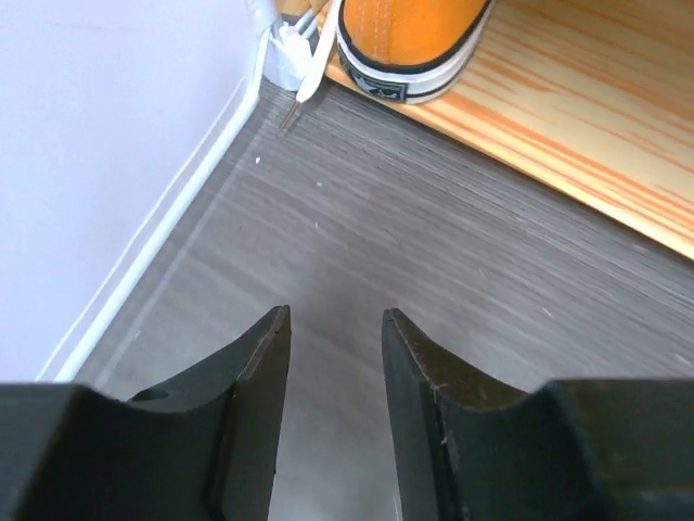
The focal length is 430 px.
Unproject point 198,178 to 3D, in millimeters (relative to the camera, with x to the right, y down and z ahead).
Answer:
(-66, -40, 198)

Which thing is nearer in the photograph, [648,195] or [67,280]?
[67,280]

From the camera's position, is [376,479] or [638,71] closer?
[376,479]

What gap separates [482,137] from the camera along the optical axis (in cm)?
20.4

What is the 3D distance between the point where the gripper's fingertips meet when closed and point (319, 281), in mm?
58

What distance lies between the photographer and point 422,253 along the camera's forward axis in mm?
207

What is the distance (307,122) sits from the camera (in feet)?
0.753

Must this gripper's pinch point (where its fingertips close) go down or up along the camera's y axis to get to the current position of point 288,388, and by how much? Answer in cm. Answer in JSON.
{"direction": "down", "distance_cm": 3.8}

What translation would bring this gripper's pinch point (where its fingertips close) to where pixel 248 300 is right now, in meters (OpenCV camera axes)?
(-0.042, -0.001, 0.056)

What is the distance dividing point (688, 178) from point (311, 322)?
7.38 inches

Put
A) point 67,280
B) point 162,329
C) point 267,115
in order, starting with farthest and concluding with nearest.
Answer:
point 267,115 > point 162,329 > point 67,280

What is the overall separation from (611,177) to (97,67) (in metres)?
0.212

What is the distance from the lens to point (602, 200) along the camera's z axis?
0.194m

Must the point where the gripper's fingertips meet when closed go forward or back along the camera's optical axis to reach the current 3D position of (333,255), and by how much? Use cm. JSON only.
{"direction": "forward", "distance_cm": 6.0}

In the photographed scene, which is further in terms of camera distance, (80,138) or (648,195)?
(648,195)

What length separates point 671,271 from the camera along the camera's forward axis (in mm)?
198

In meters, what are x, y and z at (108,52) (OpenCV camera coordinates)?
(-0.069, -0.063, 0.124)

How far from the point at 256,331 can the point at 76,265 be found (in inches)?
3.40

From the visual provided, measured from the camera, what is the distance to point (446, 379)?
0.272 feet

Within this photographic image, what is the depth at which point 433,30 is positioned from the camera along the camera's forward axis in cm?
17.1

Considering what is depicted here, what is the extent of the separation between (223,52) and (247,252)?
0.090m

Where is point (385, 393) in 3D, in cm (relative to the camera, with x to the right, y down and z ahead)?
(2.0, 5.7, 19.1)

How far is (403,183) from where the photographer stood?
0.217 metres

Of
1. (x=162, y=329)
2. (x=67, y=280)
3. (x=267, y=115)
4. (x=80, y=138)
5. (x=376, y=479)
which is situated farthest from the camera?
(x=267, y=115)

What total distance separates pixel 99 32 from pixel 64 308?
100 millimetres

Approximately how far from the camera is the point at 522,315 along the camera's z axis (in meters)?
0.197

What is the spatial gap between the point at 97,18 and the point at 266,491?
133 mm
